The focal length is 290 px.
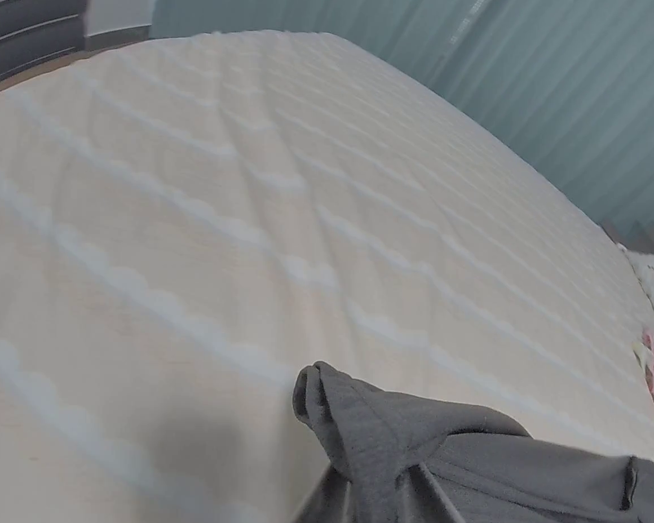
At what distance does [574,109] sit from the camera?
1.032m

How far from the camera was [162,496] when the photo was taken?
0.098 m

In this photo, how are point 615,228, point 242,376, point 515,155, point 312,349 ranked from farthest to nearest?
1. point 615,228
2. point 515,155
3. point 312,349
4. point 242,376

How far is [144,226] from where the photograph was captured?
18.4 centimetres

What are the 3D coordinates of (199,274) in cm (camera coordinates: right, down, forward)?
(-7.9, 0.7, 17.7)

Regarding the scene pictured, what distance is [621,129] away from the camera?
96.0 cm

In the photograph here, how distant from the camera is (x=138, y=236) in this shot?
7.00 inches

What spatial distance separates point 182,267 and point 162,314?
34 mm

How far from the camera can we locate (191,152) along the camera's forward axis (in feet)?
0.811

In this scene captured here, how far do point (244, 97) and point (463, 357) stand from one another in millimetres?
382

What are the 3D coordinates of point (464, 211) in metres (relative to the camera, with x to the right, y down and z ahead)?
(0.192, -0.076, 0.387)

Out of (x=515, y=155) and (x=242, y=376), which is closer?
(x=242, y=376)

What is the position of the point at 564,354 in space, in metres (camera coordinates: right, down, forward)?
(0.289, 0.110, 0.274)

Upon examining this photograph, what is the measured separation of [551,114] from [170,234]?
1.647 m

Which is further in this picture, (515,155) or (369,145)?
(515,155)

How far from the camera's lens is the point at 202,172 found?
9.25 inches

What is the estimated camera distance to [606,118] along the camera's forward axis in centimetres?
97.5

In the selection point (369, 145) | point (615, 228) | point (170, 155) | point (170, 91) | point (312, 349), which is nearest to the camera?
point (312, 349)

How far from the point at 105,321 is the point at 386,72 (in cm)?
101.0

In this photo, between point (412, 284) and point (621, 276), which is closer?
point (412, 284)

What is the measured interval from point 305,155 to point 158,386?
0.843ft

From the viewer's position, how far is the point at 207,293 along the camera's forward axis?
0.171 meters

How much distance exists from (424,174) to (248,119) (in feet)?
0.815
